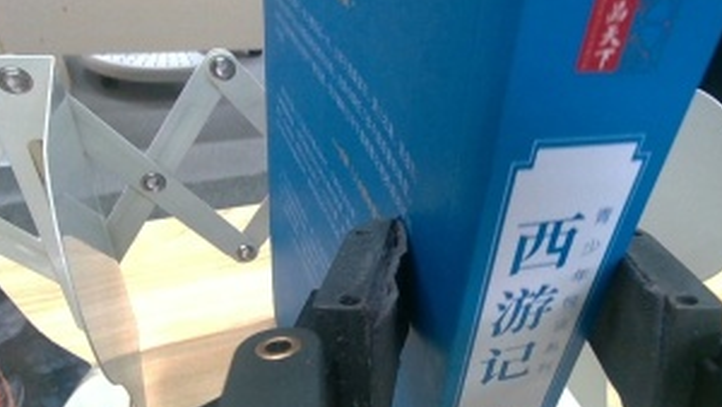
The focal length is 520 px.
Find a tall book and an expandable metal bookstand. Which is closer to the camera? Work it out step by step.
Tall book: at (484, 68), depth ~ 5.5 cm
Expandable metal bookstand: at (27, 126), depth ~ 18.8 cm
Depths: 5.5 < 18.8
Answer: tall book
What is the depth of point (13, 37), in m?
1.125
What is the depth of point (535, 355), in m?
0.080
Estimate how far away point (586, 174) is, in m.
0.061
